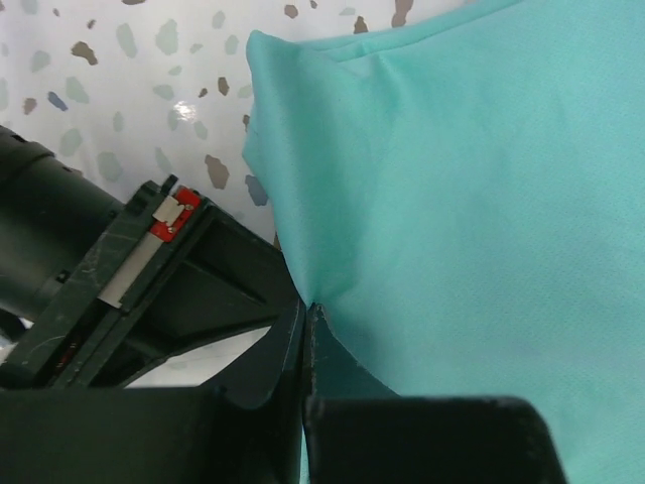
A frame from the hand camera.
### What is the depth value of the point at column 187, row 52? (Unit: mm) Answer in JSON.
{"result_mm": 220}

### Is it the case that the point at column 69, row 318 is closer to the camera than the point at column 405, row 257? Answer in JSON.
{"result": true}

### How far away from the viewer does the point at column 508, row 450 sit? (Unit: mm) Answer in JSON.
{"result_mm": 31}

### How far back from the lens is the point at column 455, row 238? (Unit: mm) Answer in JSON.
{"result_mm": 182}

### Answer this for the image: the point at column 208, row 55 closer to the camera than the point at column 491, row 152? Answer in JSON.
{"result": false}

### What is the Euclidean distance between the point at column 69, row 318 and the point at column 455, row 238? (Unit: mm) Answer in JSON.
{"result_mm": 156}

